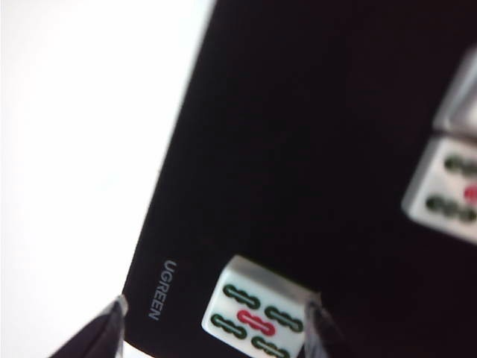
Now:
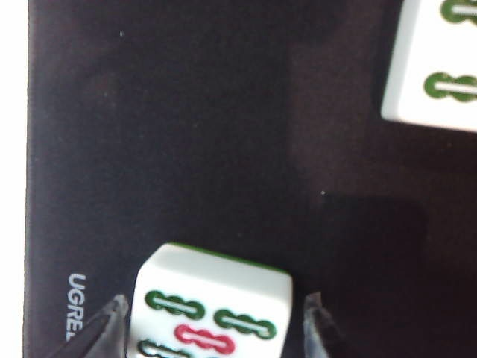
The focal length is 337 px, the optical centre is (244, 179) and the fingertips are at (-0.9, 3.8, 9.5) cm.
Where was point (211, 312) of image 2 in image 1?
[263, 307]
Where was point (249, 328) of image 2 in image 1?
[286, 322]
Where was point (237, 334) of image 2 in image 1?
[277, 324]
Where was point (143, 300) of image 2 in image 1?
[221, 289]
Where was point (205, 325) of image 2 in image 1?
[258, 314]
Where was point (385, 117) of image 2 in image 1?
[401, 208]
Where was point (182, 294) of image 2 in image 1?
[247, 291]
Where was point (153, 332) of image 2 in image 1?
[223, 311]
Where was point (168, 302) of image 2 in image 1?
[238, 294]
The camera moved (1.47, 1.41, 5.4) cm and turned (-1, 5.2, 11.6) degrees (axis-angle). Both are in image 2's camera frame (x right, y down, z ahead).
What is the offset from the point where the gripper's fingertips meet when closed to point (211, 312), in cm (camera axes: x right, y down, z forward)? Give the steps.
Same point in image 1: (263, 307)
Lens distortion: small
Without the rotation = (263, 307) rotated by (1, -5.2, -11.6) degrees = (257, 297)
Disparity in x = 257 − 211 = 46 px
Pixels from centre = 257 − 244 = 13 px
Depth = (focal length × move right − pixels from centre × move ahead) ÷ disparity = (337 × 1.47 − 13 × 5.4) ÷ 46 = (495.39 − 70.2) ÷ 46 = 425.19 ÷ 46 = 9.2 cm
Right of the camera = (x − centre x) × depth ÷ focal length = (211 − 244) × 9.2 ÷ 337 = -0.9 cm
Down from the camera = (y − centre y) × depth ÷ focal length = (312 − 179) × 9.2 ÷ 337 = 3.6 cm
From the fingertips = (right, down, depth) − fingertips = (-0.9, 3.6, 9.2) − (-0.9, 3.8, 9.5) = (0.0, -0.2, -0.3) cm
Between the fingers? yes
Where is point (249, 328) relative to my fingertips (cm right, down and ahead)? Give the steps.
Same point in image 1: (286, 322)
Lens distortion: small
Without the rotation = (286, 322) rotated by (1, -5.2, -11.6) degrees = (282, 306)
Disparity in x = 282 − 249 = 33 px
Pixels from centre = 282 − 244 = 38 px
Depth = (focal length × move right − pixels from centre × move ahead) ÷ disparity = (337 × 1.47 − 38 × 5.4) ÷ 33 = (495.39 − 205.2) ÷ 33 = 290.19 ÷ 33 = 8.8 cm
Right of the camera = (x − centre x) × depth ÷ focal length = (249 − 244) × 8.8 ÷ 337 = 0.1 cm
Down from the camera = (y − centre y) × depth ÷ focal length = (328 − 179) × 8.8 ÷ 337 = 3.9 cm
From the fingertips = (right, down, depth) − fingertips = (0.1, 3.9, 8.8) − (-0.9, 3.8, 9.5) = (1.0, 0.1, -0.7) cm
Between the fingers? yes
